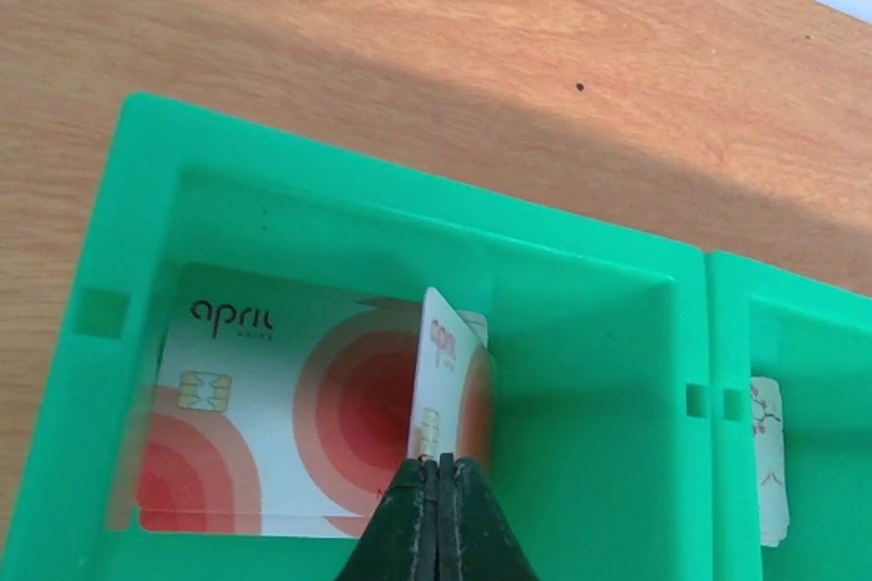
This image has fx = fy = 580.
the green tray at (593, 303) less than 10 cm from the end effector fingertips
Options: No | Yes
Yes

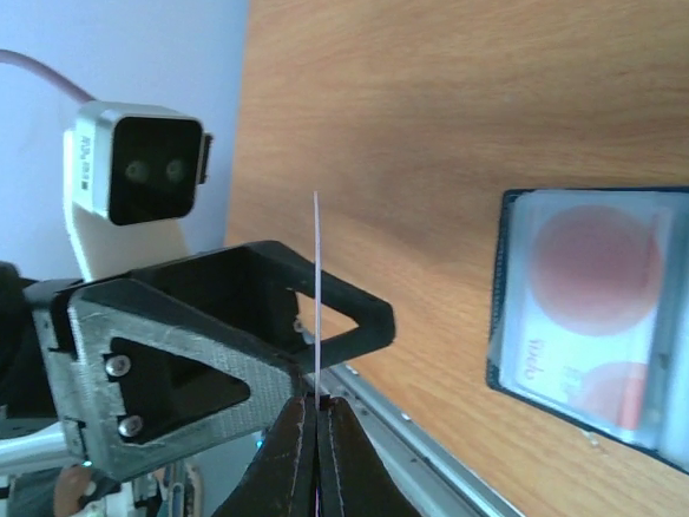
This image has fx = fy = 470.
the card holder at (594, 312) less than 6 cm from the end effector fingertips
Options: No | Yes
No

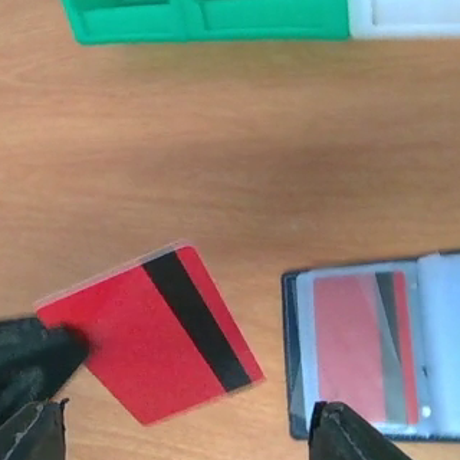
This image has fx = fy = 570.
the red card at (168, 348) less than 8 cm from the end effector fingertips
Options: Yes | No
No

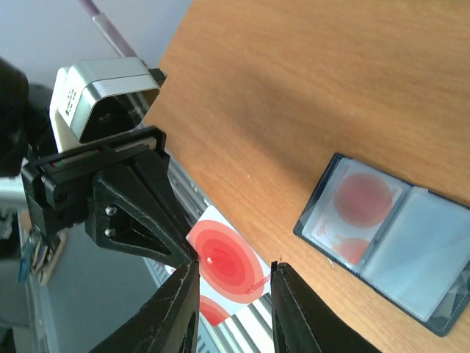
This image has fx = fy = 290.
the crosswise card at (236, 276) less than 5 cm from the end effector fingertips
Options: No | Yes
No

